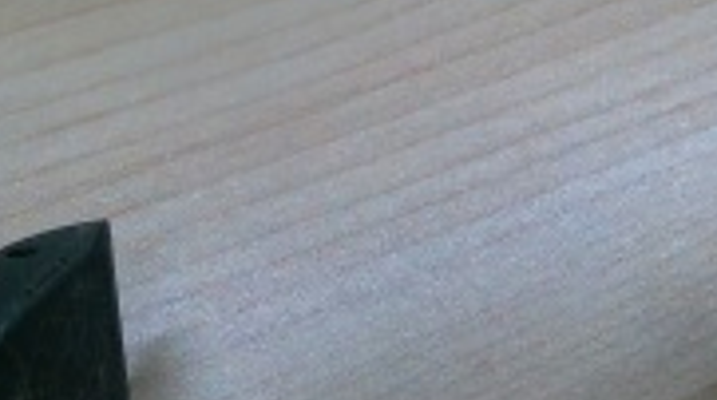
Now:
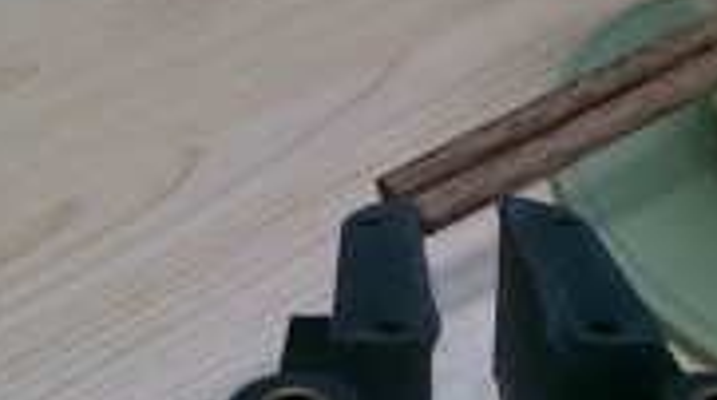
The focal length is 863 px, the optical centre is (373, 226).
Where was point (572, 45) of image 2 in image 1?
out of view
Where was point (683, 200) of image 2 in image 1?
out of view
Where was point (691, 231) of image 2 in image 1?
out of view
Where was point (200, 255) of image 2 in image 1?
out of view
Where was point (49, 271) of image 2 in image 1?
out of view
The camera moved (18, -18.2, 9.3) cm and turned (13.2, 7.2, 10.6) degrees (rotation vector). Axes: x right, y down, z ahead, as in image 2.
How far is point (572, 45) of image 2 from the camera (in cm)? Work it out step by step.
Match in image 1: out of view, so can't triangulate
Estimated depth: about 25.1 cm
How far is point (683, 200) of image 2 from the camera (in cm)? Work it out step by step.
Match in image 1: out of view, so can't triangulate
Estimated depth: about 20.2 cm
